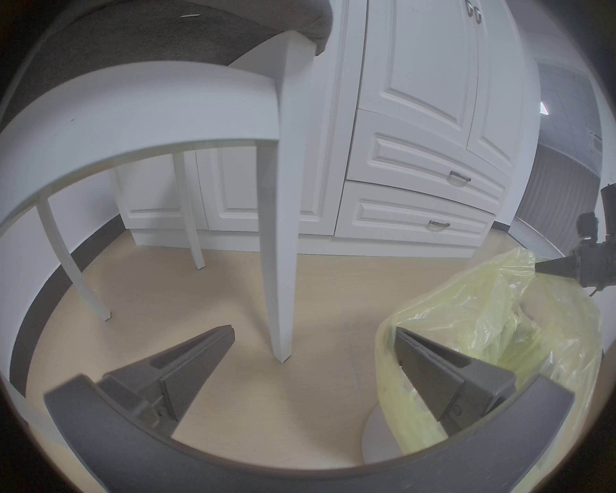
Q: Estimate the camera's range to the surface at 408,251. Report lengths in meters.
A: It's roughly 0.592 m from the lens.
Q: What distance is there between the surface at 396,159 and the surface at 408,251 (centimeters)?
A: 35.8 cm or so.
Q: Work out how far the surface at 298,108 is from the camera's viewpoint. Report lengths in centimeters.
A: 8.4 cm or so.
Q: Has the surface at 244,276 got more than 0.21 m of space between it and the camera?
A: Yes.
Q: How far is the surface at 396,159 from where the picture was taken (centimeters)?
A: The depth is 38.8 cm.
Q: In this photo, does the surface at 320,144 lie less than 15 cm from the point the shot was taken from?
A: No.
